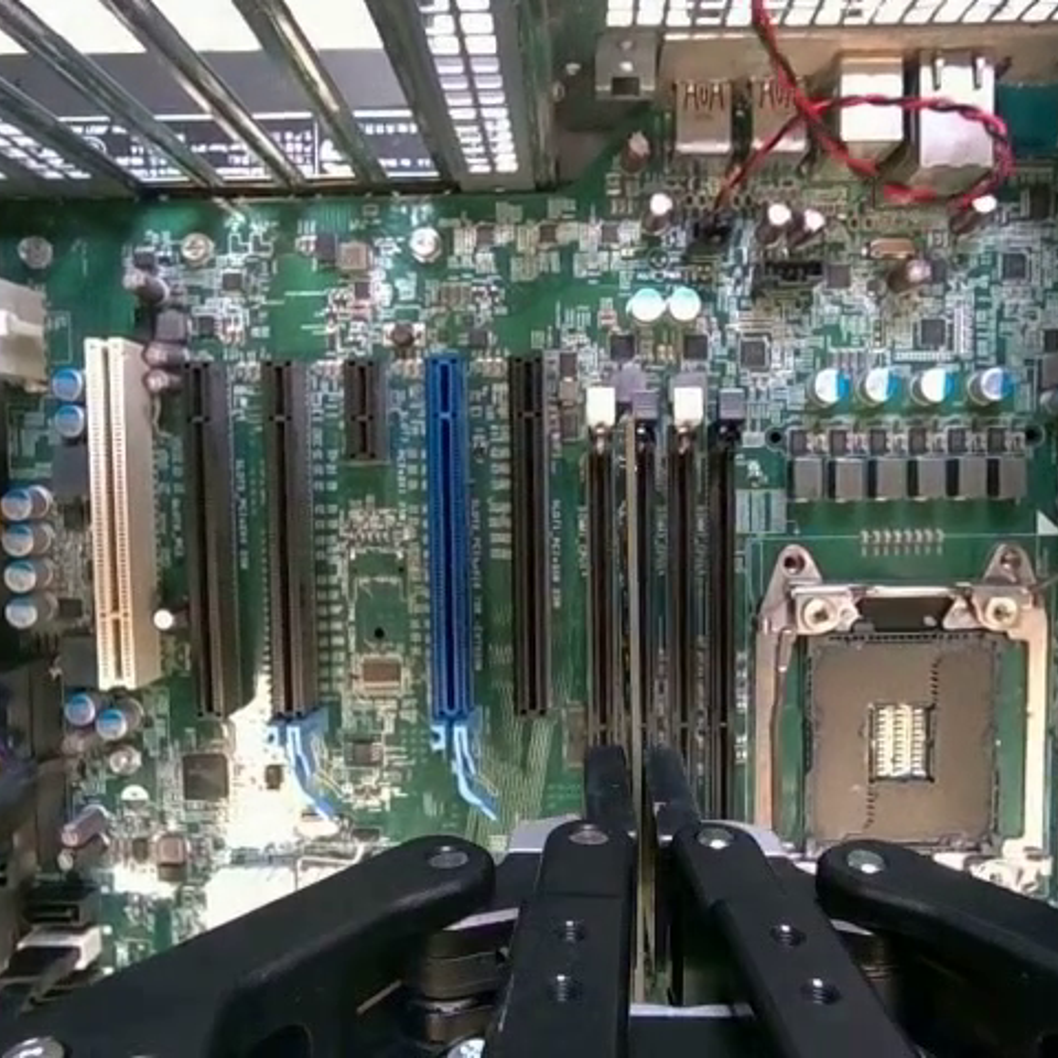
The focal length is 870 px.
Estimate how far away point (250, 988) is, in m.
0.079
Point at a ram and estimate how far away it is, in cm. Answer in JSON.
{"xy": [638, 574], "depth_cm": 22.0}
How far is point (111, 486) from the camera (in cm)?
21.2
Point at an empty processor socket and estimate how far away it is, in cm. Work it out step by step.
Pixel: (895, 706)
Endpoints: (812, 743), (993, 745)
Apparent size = sqrt((993 - 812)**2 + (745 - 743)**2) = 181 px
Physical size ~ 4.8 cm
Distance = focal length * physical size / apparent size = 870 * 4.8 / 181 = 23.1 cm
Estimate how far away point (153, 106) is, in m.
0.174
